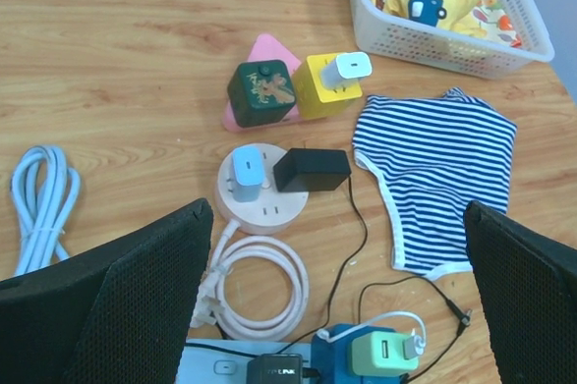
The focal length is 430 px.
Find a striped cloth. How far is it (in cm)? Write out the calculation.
Position in the image: (432, 143)
Opposite edges: (431, 98), (446, 273)
Size in the image = sqrt((446 - 431)**2 + (273 - 98)**2) = 176 px
Physical size ~ 24.0 cm
Depth = focal length * physical size / size in the image = 430 * 24.0 / 176 = 58.6 cm
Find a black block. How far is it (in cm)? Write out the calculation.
Position in the image: (310, 170)
Opposite edges: (273, 170), (350, 170)
Size in the image = 350 - 273 = 77 px
Physical size ~ 8.2 cm
Depth = focal length * physical size / size in the image = 430 * 8.2 / 77 = 45.8 cm
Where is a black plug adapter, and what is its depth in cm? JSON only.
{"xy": [266, 364], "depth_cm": 32.7}
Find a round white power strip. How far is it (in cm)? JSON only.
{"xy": [263, 216], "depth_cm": 44.3}
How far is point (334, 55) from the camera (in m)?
0.50
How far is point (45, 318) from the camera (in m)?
0.07
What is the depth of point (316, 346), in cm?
37.3
